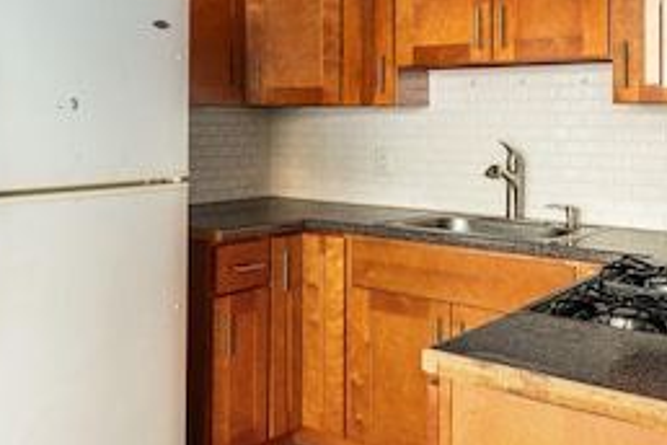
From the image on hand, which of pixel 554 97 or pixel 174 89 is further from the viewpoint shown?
pixel 554 97

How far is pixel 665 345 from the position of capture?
63.6 inches

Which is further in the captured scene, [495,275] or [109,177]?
[495,275]

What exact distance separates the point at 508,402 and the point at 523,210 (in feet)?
6.96

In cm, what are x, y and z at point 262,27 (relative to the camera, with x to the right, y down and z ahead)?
(-29, -80, 341)

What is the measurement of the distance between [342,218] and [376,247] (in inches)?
9.8

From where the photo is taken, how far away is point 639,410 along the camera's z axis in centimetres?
132

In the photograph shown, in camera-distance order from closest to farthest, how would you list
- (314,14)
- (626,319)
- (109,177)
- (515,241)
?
(626,319), (109,177), (515,241), (314,14)

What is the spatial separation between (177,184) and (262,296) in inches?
32.8

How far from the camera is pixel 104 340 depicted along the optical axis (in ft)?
7.36

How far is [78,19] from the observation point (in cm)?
204

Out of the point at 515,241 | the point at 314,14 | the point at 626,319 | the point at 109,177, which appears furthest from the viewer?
the point at 314,14

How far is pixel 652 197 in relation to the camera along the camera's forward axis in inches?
128

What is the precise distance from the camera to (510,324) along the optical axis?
1698 mm

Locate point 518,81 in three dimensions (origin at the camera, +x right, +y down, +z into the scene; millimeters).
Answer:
(687, -558, 3447)

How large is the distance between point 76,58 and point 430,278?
58.6 inches

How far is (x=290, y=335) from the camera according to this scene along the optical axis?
3.28 m

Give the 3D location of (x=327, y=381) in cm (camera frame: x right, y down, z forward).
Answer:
(-5, 57, 331)

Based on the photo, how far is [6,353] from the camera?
1.99 m

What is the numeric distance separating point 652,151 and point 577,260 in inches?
26.5

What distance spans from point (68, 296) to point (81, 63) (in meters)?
0.60

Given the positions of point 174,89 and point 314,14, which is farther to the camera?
point 314,14

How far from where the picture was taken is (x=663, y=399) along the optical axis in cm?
132
